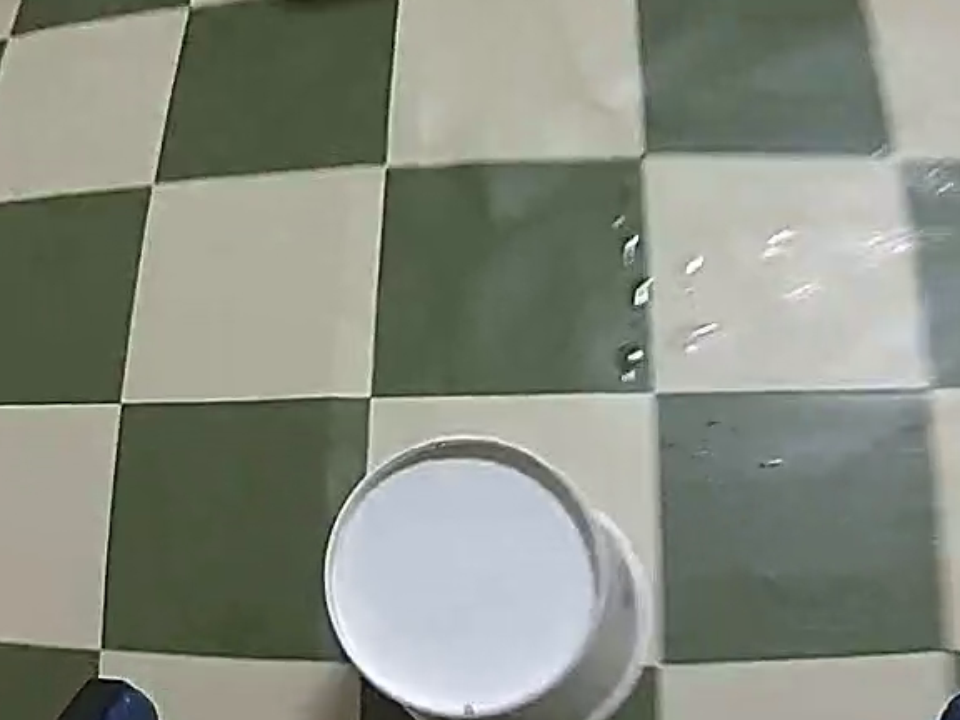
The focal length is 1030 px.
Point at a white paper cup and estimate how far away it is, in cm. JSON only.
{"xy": [484, 617], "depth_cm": 18.8}
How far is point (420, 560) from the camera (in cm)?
19.1
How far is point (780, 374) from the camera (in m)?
0.288
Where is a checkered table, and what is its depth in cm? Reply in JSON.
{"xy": [285, 274], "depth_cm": 30.8}
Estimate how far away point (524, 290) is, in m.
0.301
